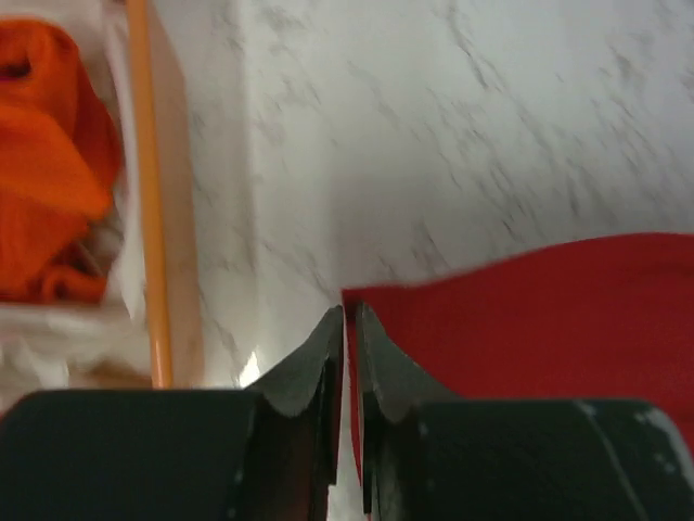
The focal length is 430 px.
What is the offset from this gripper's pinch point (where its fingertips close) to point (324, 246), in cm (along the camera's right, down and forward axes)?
(-2.4, -3.3, 23.5)

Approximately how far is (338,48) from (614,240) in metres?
0.318

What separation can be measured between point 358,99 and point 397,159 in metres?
0.066

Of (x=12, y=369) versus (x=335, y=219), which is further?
(x=335, y=219)

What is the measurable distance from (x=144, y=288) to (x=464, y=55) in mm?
350

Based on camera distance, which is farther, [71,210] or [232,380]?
[232,380]

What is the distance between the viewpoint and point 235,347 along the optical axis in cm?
37.3

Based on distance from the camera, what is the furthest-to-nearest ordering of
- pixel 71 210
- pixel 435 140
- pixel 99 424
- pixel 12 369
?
pixel 435 140 → pixel 12 369 → pixel 71 210 → pixel 99 424

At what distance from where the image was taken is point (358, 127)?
39.1cm

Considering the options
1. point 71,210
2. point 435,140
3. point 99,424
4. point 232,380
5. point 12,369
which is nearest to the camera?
point 99,424

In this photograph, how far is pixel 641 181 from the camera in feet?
1.376

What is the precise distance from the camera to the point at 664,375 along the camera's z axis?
378 mm

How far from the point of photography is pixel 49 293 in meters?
0.262

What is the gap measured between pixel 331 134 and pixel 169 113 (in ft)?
0.487

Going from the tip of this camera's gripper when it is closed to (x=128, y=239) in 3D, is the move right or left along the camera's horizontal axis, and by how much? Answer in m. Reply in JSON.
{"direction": "left", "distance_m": 0.123}

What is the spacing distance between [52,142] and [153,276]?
9.6 cm

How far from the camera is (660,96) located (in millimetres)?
424

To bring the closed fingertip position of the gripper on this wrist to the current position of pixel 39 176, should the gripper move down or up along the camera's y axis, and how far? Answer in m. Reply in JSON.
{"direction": "up", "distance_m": 0.065}

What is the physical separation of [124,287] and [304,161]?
0.646ft

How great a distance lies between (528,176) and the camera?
16.01 inches

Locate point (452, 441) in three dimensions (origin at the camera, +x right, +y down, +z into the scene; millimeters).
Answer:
(7, 13, 32)

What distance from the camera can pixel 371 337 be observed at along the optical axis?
11.1 cm

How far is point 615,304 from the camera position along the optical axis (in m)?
0.387

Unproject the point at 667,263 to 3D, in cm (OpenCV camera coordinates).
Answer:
(29.6, 0.1, 39.6)

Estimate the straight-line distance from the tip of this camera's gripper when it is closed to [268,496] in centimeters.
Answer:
10.7

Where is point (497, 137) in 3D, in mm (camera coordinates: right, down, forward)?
(138, -119, 405)

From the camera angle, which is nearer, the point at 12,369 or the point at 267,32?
the point at 12,369
